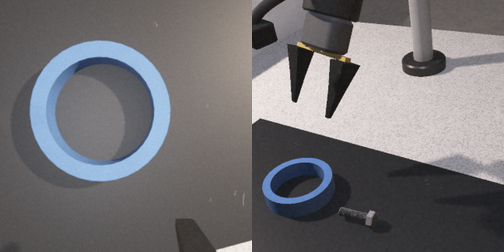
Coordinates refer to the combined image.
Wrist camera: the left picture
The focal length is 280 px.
> At what distance from the camera does pixel (123, 136) appear?
219 millimeters.
> Pixel (54, 223) is less than 440 millimeters from camera, true? Reply YES or NO.
YES.
> How far is pixel (210, 116) away from pixel (133, 40)?
85 millimeters.
> Estimate the distance from the camera to pixel (213, 147).
218 millimeters.
> depth from camera for pixel (210, 116)
218 millimeters.
> Estimate depth: pixel (203, 198).
218 millimeters.
> Need depth of pixel (98, 240) from the camera.
220 millimeters.
> Quick check: how far is pixel (203, 198) from pixel (54, 223)?
119 millimeters.
